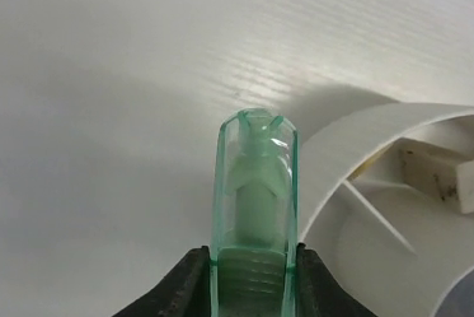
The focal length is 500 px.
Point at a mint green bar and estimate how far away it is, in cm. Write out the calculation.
Pixel: (253, 185)
Edge pixels: (211, 241), (296, 244)
Apparent span = √((296 - 211)² + (244 - 241)²) = 85 px
Actual span ≈ 2.4 cm
Depth = focal length · actual span / apparent span = 500 · 2.4 / 85 = 14.1 cm
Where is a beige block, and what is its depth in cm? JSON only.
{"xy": [444, 175], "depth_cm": 20.1}
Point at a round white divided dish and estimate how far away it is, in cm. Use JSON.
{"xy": [350, 135], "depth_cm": 19.5}
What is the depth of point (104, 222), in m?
0.248
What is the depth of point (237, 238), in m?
0.136
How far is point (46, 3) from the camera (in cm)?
22.1
